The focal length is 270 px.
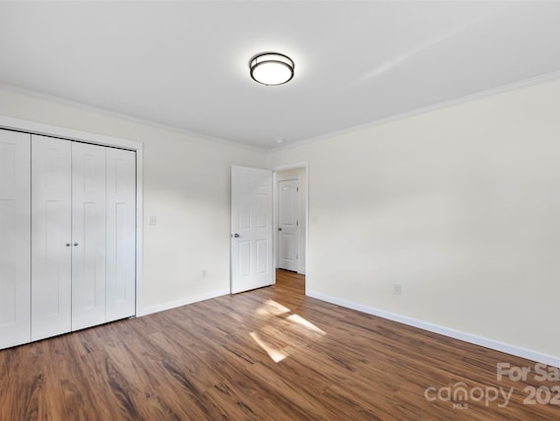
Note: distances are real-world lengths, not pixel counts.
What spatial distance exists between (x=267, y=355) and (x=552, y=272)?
8.33 ft

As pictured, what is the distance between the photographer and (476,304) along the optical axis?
2.63 metres

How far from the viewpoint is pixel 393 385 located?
2009 millimetres

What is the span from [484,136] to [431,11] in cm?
157

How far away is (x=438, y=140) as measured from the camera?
290cm

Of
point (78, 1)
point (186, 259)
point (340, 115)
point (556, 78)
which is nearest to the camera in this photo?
point (78, 1)

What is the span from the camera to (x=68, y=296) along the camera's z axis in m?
2.87

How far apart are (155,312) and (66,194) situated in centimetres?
171

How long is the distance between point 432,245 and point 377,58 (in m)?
1.99

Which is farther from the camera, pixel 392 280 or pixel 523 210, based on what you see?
pixel 392 280

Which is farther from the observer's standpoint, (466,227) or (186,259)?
(186,259)

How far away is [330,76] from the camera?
7.57 feet

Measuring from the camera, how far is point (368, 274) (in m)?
3.49

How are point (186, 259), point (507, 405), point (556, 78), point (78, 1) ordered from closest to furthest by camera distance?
1. point (78, 1)
2. point (507, 405)
3. point (556, 78)
4. point (186, 259)

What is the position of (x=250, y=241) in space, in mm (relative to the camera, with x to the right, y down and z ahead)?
(-492, 512, 4570)

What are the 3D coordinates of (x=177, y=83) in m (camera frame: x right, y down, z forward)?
(-0.92, -1.14, 2.45)

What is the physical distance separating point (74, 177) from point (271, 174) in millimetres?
2851

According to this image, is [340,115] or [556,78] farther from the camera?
[340,115]

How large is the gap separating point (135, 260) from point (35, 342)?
3.69ft

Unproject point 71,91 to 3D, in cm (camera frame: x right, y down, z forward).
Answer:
(-198, -113, 260)

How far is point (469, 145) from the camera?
2.69m

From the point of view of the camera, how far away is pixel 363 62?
6.86ft

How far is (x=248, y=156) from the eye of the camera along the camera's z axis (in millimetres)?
4636
